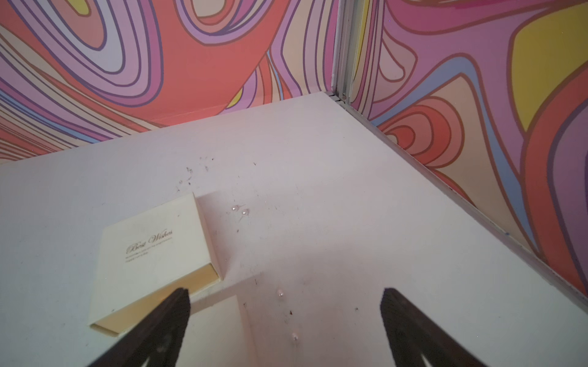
> What's the length of the vector from the spot at column 59, row 42 to the earrings located at column 234, row 209 in centimeters?
38.4 cm
> Estimate the camera's range to the spot at column 149, row 200. [centimeters]
27.7 cm
> whats closer to the camera the spot at column 452, row 79 or the spot at column 59, row 42
the spot at column 452, row 79
> The earrings located at column 234, row 209 and the spot at column 81, row 96: which one is nearer to the camera?
the earrings located at column 234, row 209
